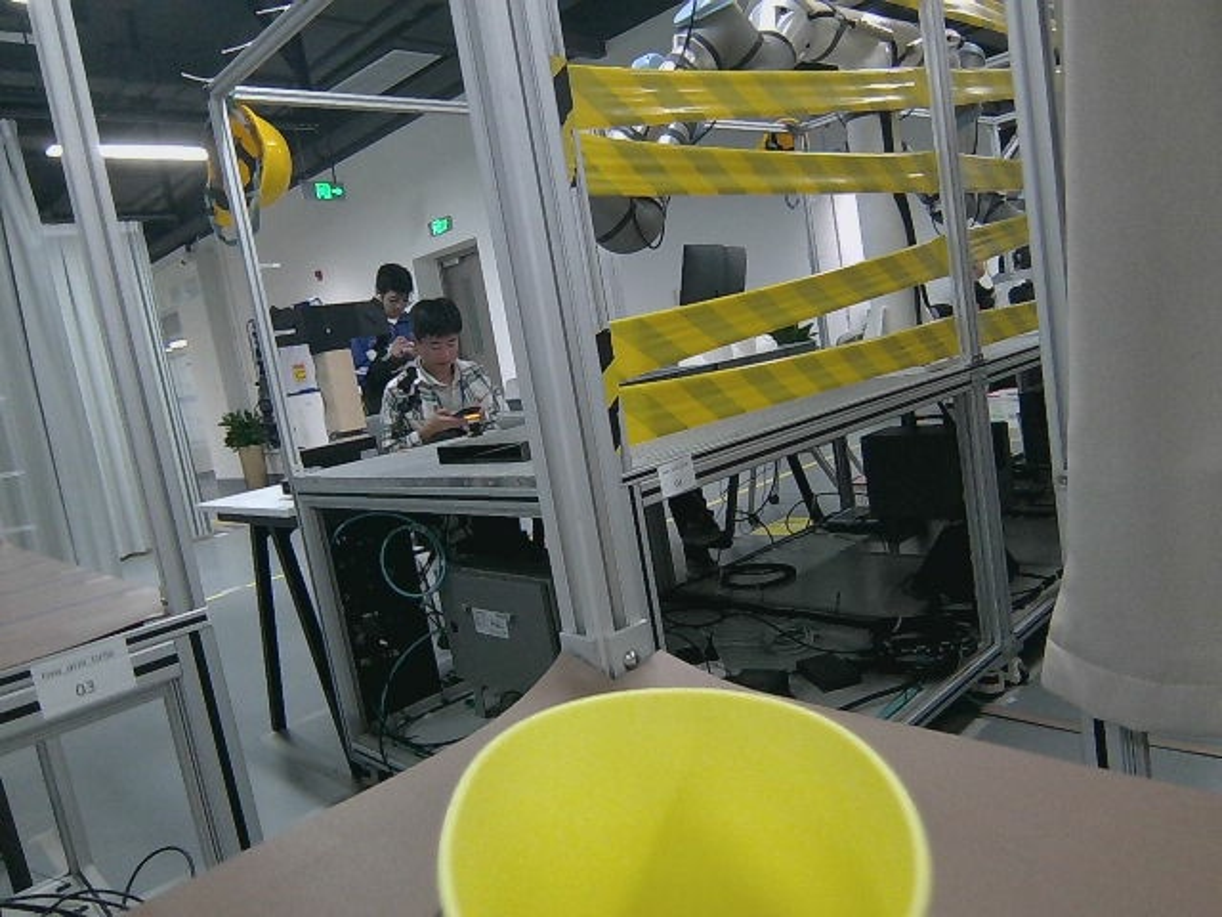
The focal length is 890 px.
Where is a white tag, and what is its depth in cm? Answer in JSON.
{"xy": [84, 675], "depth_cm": 83.0}
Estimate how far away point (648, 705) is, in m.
0.20
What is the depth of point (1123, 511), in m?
0.80
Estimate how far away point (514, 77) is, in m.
0.41
